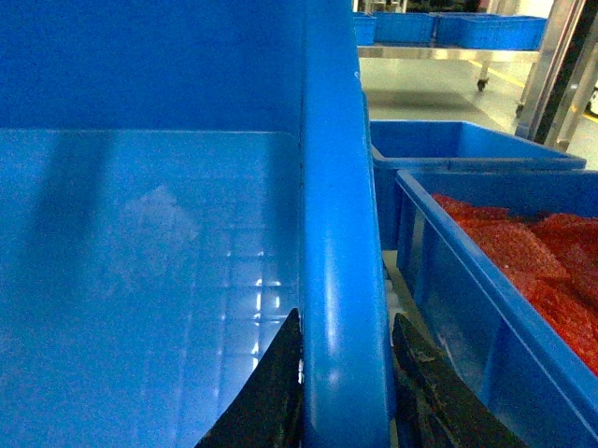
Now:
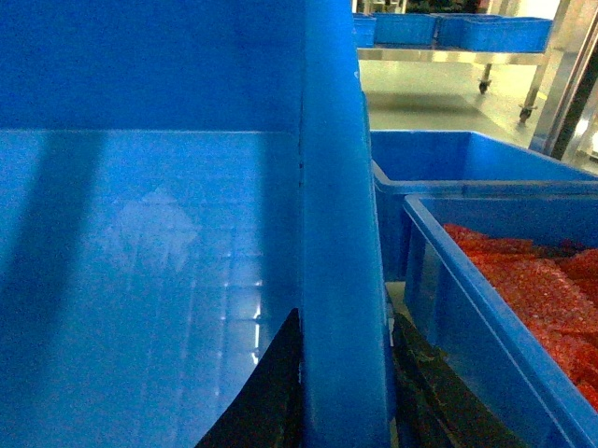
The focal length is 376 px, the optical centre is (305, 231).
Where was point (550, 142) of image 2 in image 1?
[533, 129]
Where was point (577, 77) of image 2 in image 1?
[558, 69]
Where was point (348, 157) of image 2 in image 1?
moved
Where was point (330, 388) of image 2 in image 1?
moved
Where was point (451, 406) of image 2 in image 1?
on the gripper
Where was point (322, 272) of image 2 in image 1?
moved
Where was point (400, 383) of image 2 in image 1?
on the gripper
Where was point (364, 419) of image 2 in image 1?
on the gripper
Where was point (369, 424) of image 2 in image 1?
on the gripper
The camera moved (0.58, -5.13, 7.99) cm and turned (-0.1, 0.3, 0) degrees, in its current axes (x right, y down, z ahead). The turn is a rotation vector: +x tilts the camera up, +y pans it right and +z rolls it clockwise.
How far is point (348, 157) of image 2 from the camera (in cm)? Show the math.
Match in image 1: it moved, so can't triangulate
Depth by eye ≈ 9.3 cm
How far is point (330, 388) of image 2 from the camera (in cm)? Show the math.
Match in image 1: it moved, so can't triangulate
Depth by eye ≈ 7.0 cm
